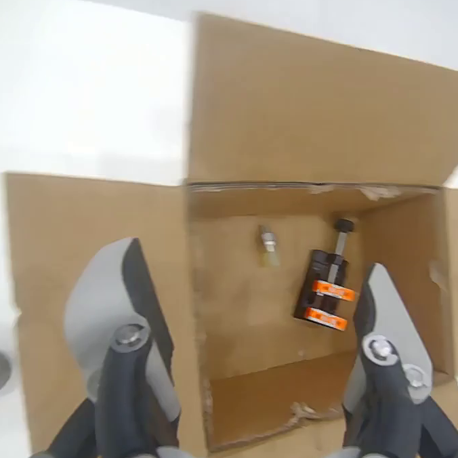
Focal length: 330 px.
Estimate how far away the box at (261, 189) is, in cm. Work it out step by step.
Actual span ~ 32.4 cm
Edge pixels: (258, 26), (266, 437)
Span in pixels = sqrt((266 - 258)**2 + (437 - 26)**2) = 411 px
Distance = focal length * actual span / span in pixels = 330 * 32.4 / 411 = 26.0 cm
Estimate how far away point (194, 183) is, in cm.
26.7
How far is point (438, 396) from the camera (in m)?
0.365
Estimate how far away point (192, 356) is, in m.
0.265
